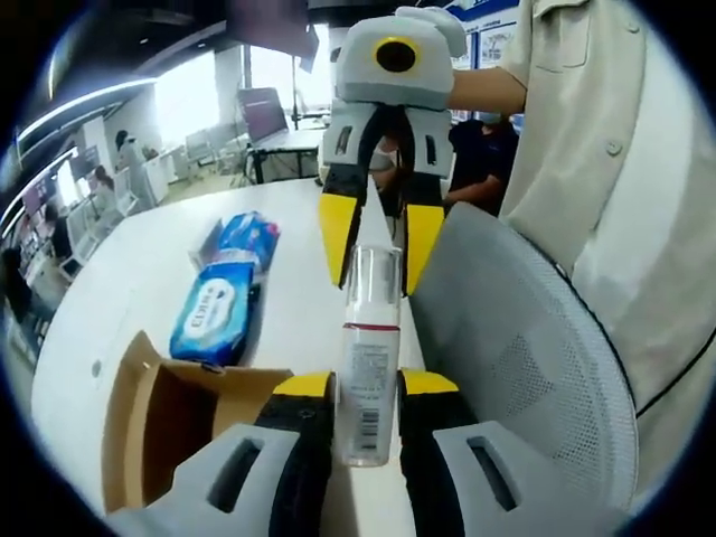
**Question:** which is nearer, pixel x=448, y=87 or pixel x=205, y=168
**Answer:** Pixel x=448, y=87

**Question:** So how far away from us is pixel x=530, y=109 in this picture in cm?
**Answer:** About 19.4 centimeters

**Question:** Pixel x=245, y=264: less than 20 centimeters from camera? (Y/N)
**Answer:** N

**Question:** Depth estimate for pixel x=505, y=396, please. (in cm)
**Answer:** About 19.8 centimeters

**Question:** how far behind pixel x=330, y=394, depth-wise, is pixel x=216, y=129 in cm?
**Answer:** About 292.9 centimeters

